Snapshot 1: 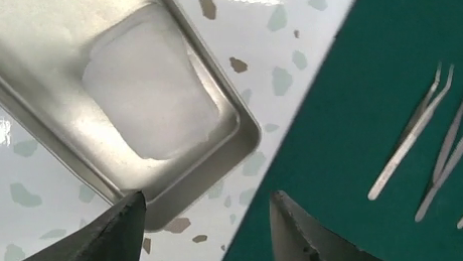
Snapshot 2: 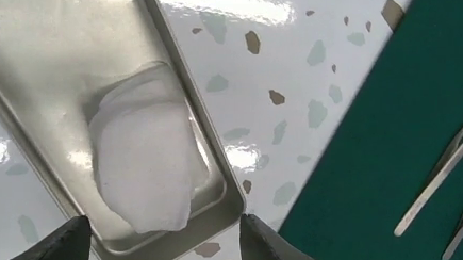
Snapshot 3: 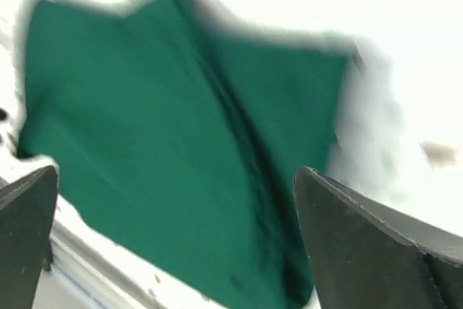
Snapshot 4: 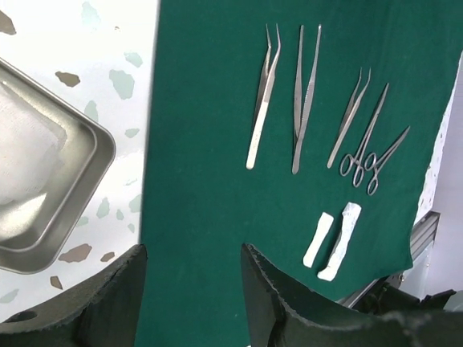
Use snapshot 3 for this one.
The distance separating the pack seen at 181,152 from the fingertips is 0.124 m.
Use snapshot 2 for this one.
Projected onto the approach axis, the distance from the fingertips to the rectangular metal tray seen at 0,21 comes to 0.095 m.
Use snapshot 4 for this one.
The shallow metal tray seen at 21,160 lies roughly 0.103 m from the fingertips.
